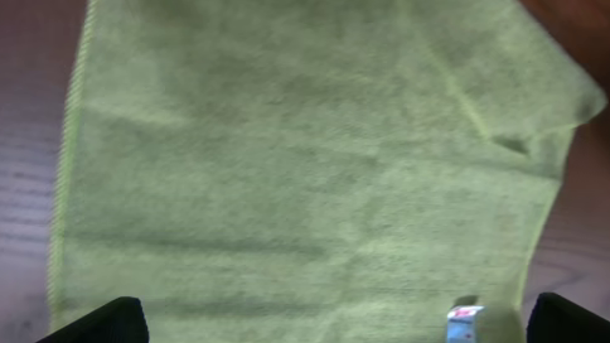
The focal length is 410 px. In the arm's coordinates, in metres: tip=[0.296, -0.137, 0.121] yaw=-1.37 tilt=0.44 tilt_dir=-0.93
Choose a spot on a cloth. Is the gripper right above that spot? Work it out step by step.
Cloth: at (328, 106)
Going straight down, the gripper lands at: (229, 170)
Gap right in the picture ≈ 0.054 m
Gap up in the picture ≈ 0.032 m
Picture right, in the arm's axes = (cos(yaw), sin(yaw)) = (cos(-1.37), sin(-1.37)) = (0.199, -0.980)
Picture up, in the arm's axes = (-sin(yaw), cos(yaw)) = (0.980, 0.199)
Move = gap right · picture right + gap up · picture up = 0.054 · (0.199, -0.980) + 0.032 · (0.980, 0.199) = (0.042, -0.047) m
New position = tip + move = (0.296, -0.137) + (0.042, -0.047) = (0.338, -0.184) m
Distance to move = √(0.042² + (-0.047)²) = 0.063 m
Lined up (within 0.02 m)? 0.063 ≥ 0.02, so no
